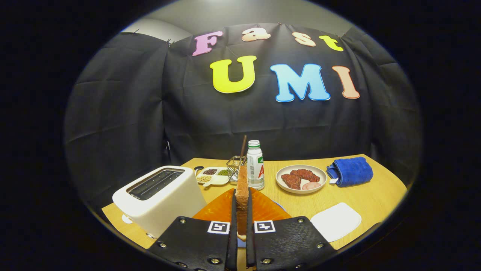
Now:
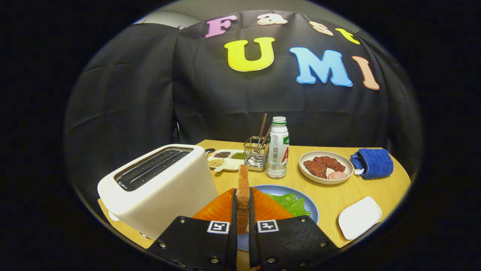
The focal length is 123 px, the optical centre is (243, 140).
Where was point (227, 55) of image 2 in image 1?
[212, 76]
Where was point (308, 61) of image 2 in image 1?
[287, 78]
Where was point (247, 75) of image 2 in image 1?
[230, 96]
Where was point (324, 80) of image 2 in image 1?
[302, 97]
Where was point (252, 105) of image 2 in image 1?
[235, 125]
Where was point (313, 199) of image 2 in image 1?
[287, 207]
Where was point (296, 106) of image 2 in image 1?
[276, 124]
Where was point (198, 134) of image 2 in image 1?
[187, 152]
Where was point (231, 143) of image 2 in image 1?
[217, 160]
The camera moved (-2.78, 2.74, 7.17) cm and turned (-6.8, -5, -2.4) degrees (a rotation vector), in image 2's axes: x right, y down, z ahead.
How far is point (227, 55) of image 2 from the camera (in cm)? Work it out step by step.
In image 1: (212, 76)
Lens distortion: too large to triangulate
Depth by eye ≈ 59.5 cm
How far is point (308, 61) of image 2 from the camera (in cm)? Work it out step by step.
In image 1: (287, 78)
Lens distortion: too large to triangulate
Depth by eye ≈ 48.3 cm
